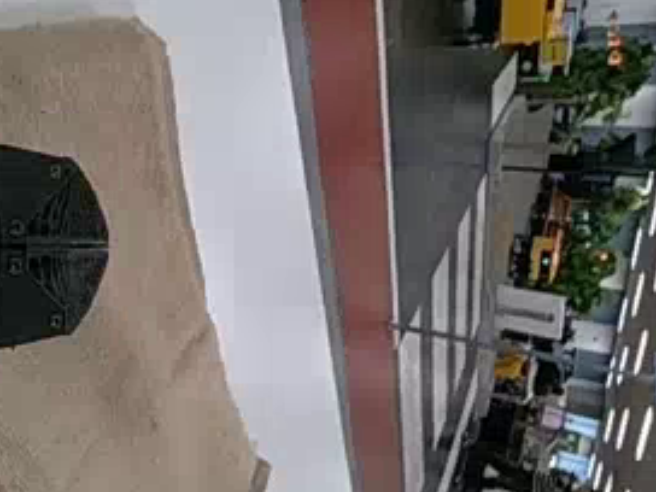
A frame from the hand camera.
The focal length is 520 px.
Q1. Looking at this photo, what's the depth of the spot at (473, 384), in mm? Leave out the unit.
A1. 7555

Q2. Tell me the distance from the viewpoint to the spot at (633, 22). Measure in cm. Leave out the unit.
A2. 1333.5

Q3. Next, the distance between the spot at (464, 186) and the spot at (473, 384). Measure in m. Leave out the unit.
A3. 3.353

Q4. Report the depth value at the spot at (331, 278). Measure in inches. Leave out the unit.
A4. 103.3

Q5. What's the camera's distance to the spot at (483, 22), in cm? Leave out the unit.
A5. 440.6

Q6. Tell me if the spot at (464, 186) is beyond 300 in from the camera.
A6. No.

